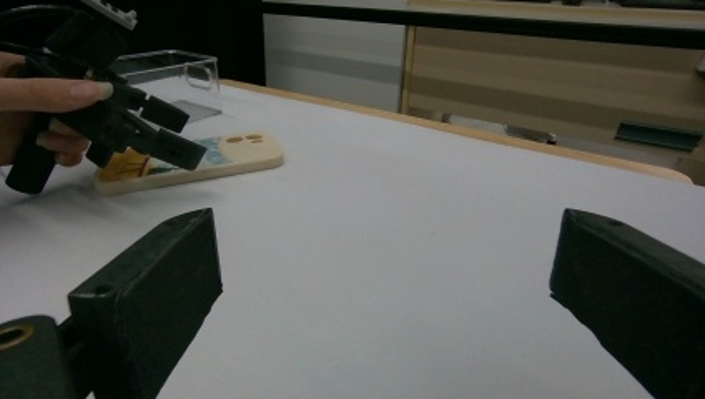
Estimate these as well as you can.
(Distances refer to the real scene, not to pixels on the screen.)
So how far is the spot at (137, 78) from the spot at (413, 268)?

Around 36.7 centimeters, point to point.

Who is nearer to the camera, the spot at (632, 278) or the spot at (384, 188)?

The spot at (632, 278) is closer.

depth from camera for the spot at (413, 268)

24.2 centimeters or so.

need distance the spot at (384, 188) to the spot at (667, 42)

About 92.5 centimeters, straight-line.

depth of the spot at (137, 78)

39.9 centimeters from the camera.

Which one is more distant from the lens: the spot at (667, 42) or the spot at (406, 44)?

Farther: the spot at (406, 44)

